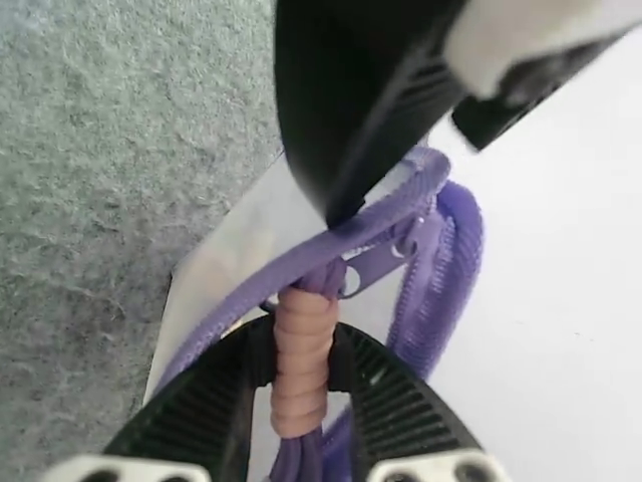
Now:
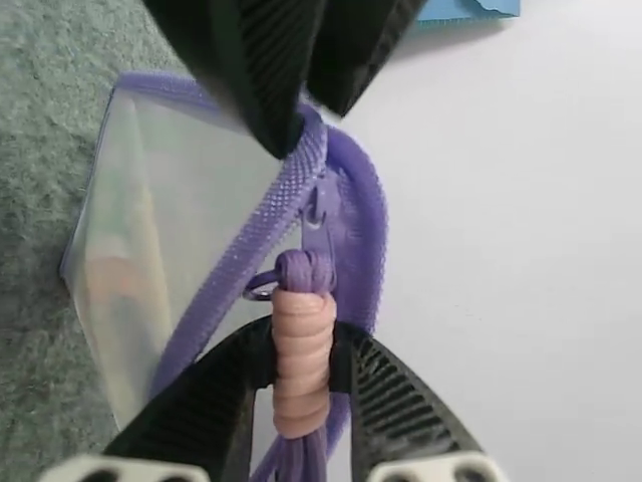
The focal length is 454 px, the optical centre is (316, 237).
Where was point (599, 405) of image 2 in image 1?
out of view
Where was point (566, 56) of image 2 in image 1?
out of view
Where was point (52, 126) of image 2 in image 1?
[180, 141]
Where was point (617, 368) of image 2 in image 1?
out of view
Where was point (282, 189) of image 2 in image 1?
moved
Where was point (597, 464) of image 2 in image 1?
out of view
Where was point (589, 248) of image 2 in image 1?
out of view
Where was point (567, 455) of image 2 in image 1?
out of view
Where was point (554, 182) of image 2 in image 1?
out of view
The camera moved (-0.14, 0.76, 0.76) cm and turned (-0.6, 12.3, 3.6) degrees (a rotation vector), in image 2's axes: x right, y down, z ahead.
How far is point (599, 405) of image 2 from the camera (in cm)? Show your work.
Match in image 1: out of view, so can't triangulate
Depth by eye ≈ 37.6 cm
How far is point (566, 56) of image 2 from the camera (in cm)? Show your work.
Match in image 1: out of view, so can't triangulate
Depth by eye ≈ 40.8 cm
